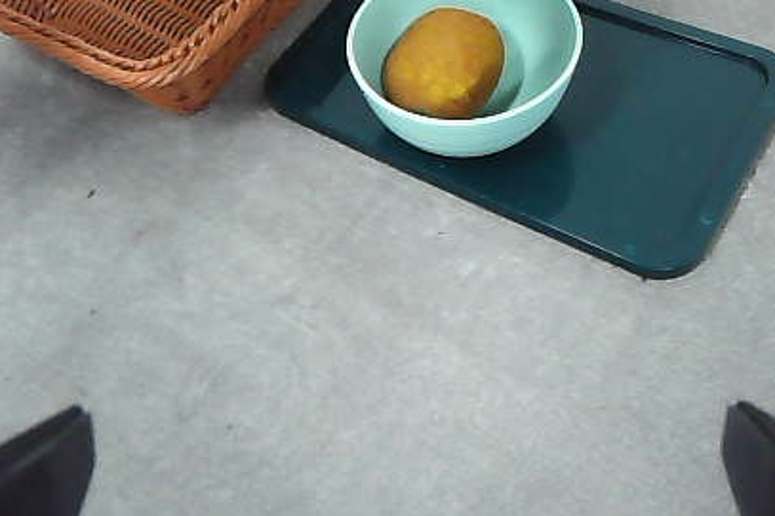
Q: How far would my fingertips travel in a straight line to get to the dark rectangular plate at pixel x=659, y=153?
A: From the end effector fingertips to the dark rectangular plate at pixel x=659, y=153 it is 36.1 centimeters.
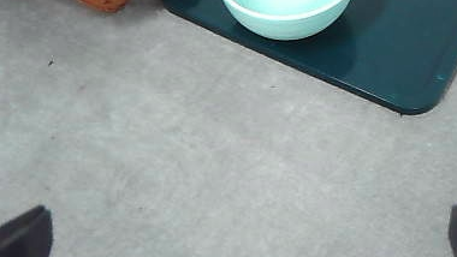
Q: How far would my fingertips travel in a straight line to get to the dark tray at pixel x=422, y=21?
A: From the end effector fingertips to the dark tray at pixel x=422, y=21 it is 37.5 centimeters.
